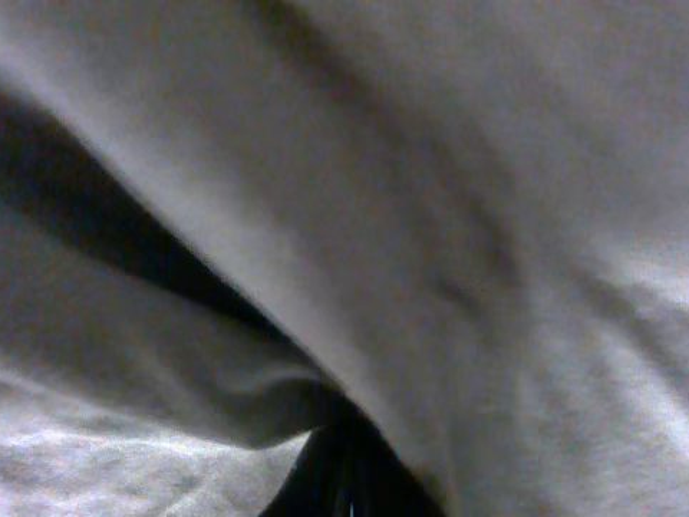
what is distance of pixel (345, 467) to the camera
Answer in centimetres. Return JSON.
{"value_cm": 6.8}
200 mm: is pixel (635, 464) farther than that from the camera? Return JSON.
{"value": false}
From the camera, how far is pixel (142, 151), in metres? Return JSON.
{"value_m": 0.082}
